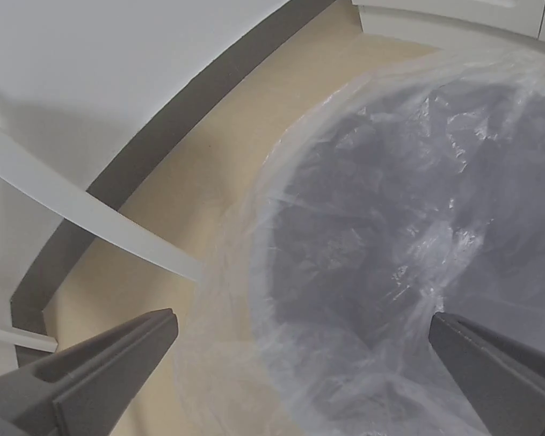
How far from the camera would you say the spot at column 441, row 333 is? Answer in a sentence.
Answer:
I'd say 0.080 m.
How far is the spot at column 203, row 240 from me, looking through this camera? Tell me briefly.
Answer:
Estimated at 0.487 m.
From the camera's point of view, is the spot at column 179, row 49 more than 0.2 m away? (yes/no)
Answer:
yes
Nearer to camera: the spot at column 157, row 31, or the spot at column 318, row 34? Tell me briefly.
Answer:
the spot at column 157, row 31
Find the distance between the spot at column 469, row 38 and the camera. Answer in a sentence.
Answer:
The camera is 0.383 m from the spot at column 469, row 38.
